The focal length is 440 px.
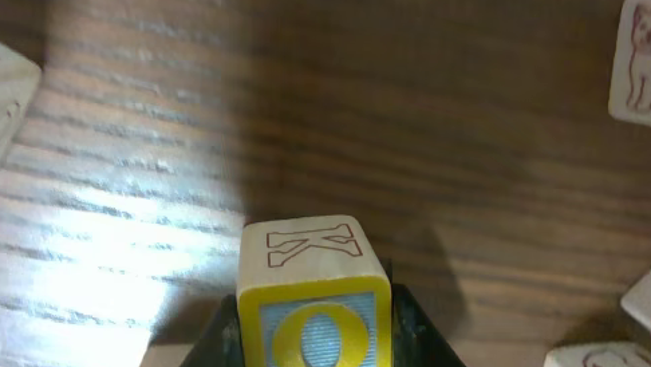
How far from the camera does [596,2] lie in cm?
10.5

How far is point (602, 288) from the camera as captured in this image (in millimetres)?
132

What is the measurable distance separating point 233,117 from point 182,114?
1.2 cm

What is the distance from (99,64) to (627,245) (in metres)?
0.147

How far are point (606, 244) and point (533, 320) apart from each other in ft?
0.098

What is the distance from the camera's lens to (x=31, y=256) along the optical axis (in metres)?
0.104

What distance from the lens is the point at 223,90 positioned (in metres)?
0.098

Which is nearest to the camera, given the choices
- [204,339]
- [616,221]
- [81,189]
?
[204,339]

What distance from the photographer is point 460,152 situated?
0.112 m

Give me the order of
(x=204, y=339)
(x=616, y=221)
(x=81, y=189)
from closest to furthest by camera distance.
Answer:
(x=204, y=339) < (x=81, y=189) < (x=616, y=221)

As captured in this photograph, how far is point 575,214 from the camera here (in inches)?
4.83

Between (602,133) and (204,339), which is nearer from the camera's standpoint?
(204,339)

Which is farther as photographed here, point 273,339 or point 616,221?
point 616,221

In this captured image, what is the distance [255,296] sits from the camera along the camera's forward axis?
0.084 meters

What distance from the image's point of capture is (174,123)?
99mm

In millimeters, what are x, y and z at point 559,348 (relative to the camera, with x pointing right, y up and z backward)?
(71, -50, -136)

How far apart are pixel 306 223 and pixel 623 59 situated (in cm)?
8.6

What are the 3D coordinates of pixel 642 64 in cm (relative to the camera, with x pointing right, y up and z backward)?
(7.2, 2.7, -10.2)

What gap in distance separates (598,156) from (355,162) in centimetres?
6.5

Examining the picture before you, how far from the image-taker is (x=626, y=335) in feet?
0.455

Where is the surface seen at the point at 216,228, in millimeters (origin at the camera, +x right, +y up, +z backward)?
(-28, -11, -109)

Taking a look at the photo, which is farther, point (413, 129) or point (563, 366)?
point (563, 366)

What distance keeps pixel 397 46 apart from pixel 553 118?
1.79 inches
